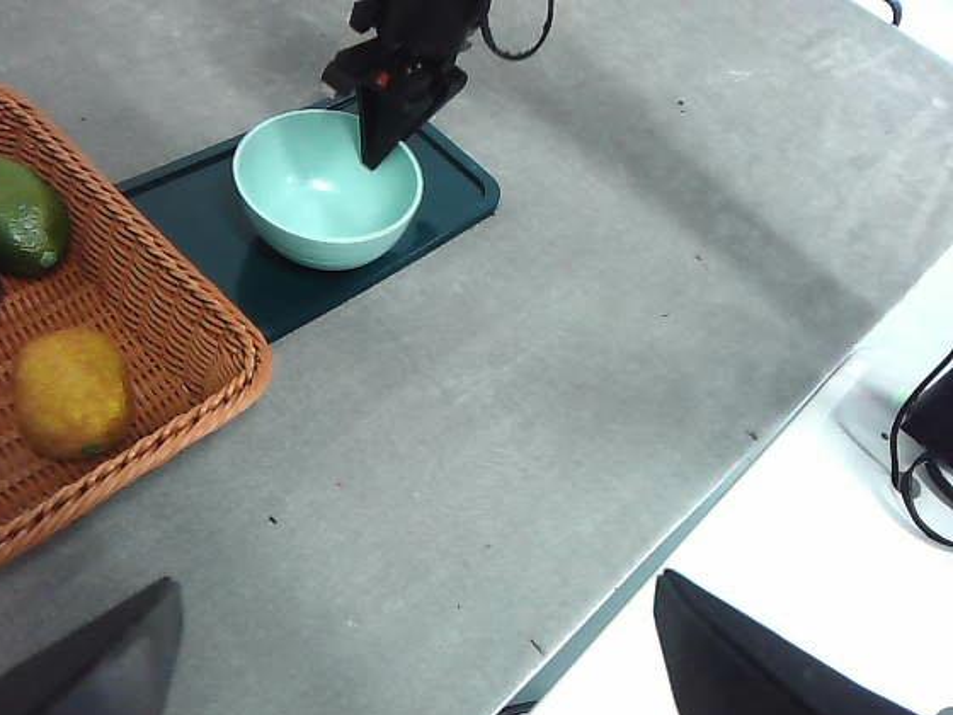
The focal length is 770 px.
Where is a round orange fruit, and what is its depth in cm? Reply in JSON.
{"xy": [70, 392], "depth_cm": 38.6}
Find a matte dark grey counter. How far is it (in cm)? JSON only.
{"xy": [547, 392], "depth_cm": 50.8}
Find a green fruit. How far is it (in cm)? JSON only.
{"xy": [9, 213], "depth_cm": 43.3}
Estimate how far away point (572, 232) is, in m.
0.598
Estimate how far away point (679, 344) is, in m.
0.553
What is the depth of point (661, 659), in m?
0.425
